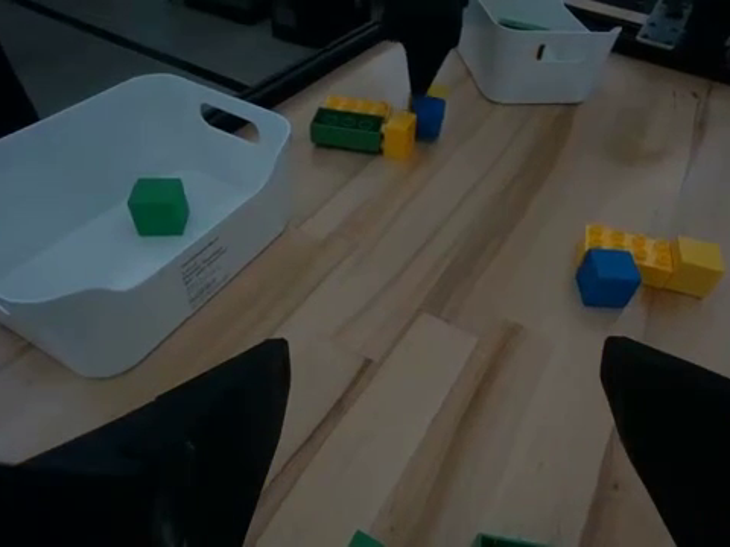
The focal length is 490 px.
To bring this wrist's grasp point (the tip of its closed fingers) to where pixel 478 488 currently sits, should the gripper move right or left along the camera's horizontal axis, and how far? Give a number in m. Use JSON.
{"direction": "right", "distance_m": 0.040}

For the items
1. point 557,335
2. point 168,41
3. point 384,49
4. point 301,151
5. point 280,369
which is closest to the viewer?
point 280,369

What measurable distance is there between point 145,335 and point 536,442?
0.230 m

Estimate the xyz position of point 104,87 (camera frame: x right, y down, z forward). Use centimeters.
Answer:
(-112.8, -81.0, 223.7)

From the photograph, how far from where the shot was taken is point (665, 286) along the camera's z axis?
34.4 cm

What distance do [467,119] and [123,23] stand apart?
9.299 feet

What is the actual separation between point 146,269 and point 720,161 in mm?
529

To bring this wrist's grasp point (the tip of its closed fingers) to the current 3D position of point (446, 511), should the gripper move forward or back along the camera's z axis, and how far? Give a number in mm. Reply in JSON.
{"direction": "forward", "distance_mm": 136}

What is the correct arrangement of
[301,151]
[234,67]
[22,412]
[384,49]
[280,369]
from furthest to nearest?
[234,67]
[384,49]
[301,151]
[22,412]
[280,369]

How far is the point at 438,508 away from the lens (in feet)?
0.804

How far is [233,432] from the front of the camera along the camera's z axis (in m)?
0.081

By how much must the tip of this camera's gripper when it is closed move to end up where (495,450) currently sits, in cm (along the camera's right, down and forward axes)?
(5.3, 7.8, 15.7)

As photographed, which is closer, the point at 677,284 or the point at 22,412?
the point at 22,412

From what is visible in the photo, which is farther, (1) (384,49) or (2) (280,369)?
(1) (384,49)

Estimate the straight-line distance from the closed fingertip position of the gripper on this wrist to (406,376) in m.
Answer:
0.193

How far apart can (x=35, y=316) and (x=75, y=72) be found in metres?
2.546

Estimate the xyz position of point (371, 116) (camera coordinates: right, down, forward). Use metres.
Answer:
(0.007, -0.145, 0.456)

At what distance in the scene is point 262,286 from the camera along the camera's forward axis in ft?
1.130

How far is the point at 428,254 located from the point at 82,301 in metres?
0.221

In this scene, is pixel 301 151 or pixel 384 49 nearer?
pixel 301 151

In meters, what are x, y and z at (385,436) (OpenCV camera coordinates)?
(0.012, 0.090, 0.271)

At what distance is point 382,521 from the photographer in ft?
0.791

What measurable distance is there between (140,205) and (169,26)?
110.24 inches

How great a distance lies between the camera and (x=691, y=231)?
0.391 meters

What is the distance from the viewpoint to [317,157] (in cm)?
44.9

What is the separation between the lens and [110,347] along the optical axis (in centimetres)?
27.8

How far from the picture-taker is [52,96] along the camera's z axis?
217.4 centimetres
